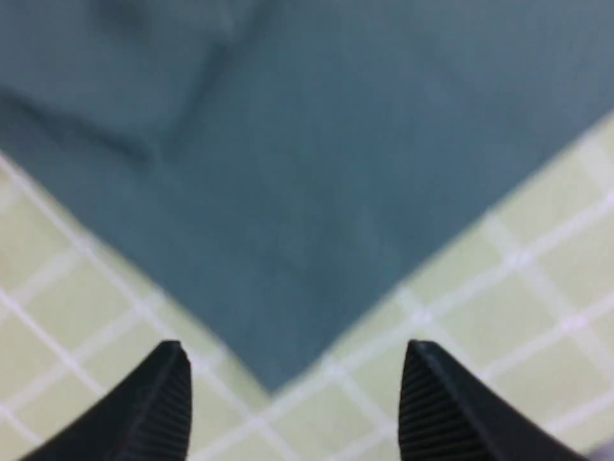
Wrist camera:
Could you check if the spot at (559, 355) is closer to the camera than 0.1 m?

no

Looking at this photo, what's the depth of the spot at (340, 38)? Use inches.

9.0 in

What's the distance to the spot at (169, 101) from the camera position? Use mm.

236 mm

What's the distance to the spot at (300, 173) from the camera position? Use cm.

24.0 cm

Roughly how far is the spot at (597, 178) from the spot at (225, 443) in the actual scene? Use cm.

20.2 cm

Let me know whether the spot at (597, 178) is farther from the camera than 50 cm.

no

